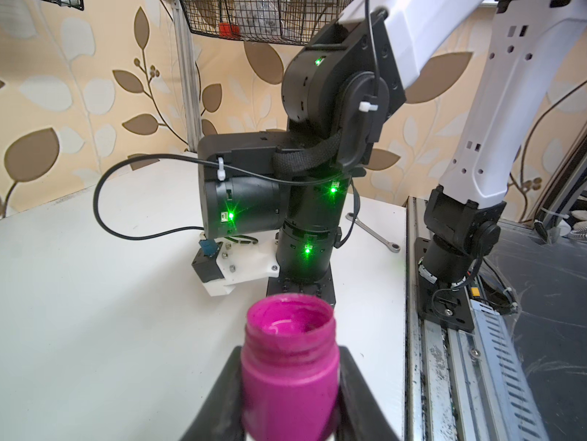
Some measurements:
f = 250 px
Prompt: Judge whether the wrench @ (374, 232) lies more than 30 centimeters away from the camera. True or false?
Response: true

Prompt: Find which of pixel (412, 76) and the paint jar @ (290, 366) lies farther from the camera.
Response: pixel (412, 76)

Prompt: Judging by depth only, is pixel (422, 100) nearer to the viewer than pixel (183, 36)? True or false?
Response: true

Prompt: For this image, is the camera closer to pixel (418, 283) or not, when compared with pixel (299, 244)? True or false?
Response: false

Prompt: What's the distance to pixel (194, 136) from the camera position?
Response: about 84 centimeters

Prompt: Checking: how far is pixel (523, 93) from my camera right now?
Response: about 24 centimeters

